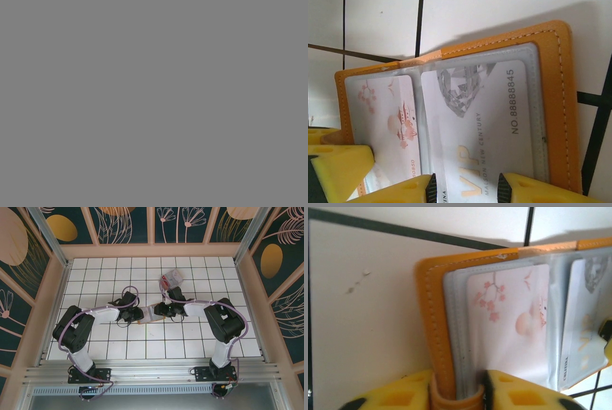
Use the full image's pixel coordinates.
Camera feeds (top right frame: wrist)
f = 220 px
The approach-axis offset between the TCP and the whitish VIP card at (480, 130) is 1.1 cm.
